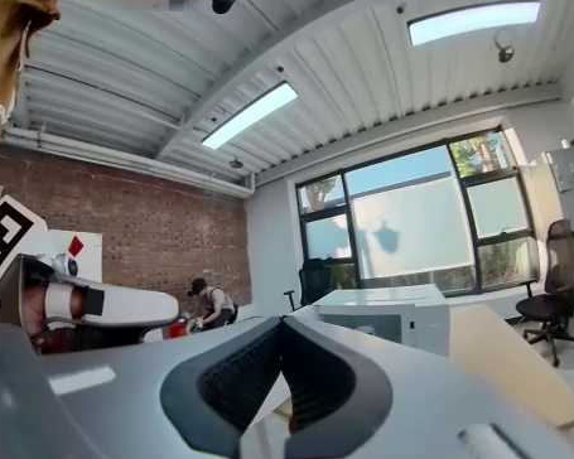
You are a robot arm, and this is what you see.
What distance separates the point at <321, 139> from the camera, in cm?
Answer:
290.4
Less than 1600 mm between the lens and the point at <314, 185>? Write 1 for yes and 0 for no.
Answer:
0
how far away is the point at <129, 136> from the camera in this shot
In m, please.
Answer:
2.055
